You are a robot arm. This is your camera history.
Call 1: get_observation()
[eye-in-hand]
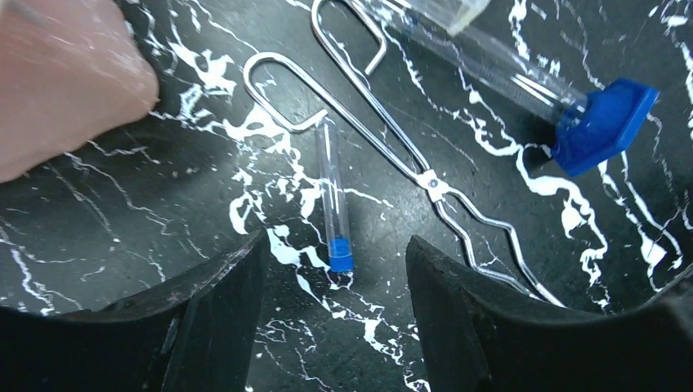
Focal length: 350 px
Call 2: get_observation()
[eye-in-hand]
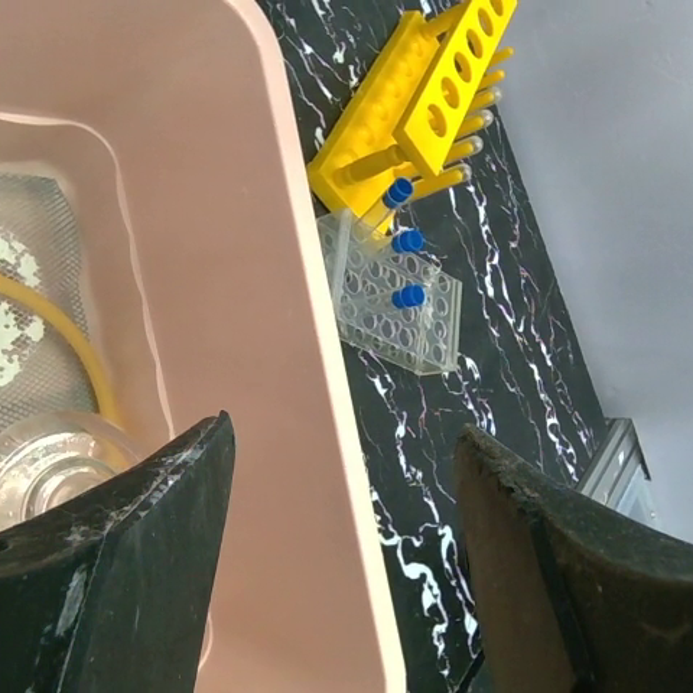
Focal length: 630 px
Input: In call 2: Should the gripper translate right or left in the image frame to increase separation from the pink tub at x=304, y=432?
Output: right
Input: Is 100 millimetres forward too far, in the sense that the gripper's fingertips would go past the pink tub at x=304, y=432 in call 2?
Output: Yes.
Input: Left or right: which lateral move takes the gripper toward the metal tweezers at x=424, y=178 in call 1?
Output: right
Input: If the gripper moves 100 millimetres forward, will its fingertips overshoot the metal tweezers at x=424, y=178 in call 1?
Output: Yes.
